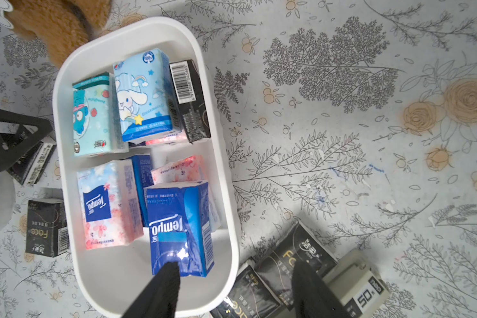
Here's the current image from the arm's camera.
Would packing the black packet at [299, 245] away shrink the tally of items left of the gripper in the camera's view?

No.

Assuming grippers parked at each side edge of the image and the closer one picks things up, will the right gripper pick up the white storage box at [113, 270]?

No.

